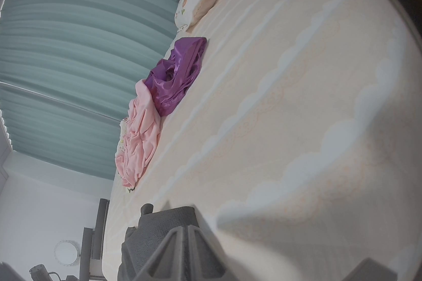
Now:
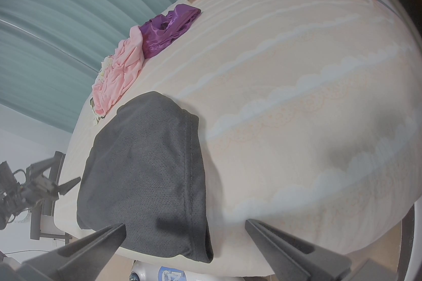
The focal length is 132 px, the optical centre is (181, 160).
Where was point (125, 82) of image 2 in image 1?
[146, 152]
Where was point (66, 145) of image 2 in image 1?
[110, 191]
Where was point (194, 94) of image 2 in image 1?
[248, 227]
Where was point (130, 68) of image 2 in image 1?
[147, 134]
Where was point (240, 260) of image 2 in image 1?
out of view
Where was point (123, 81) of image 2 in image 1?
[143, 151]
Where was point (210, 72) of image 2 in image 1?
[272, 176]
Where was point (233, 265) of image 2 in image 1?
out of view
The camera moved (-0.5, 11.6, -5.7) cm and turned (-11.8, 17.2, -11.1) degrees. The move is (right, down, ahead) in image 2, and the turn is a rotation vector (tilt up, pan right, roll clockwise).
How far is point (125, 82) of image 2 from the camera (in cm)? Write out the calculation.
Match in image 1: (146, 152)
Lens distortion: too large to triangulate
Depth ≈ 31.7 cm
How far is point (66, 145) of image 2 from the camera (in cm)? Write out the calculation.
Match in image 1: (110, 191)
Lens distortion: too large to triangulate
Depth ≈ 209.9 cm
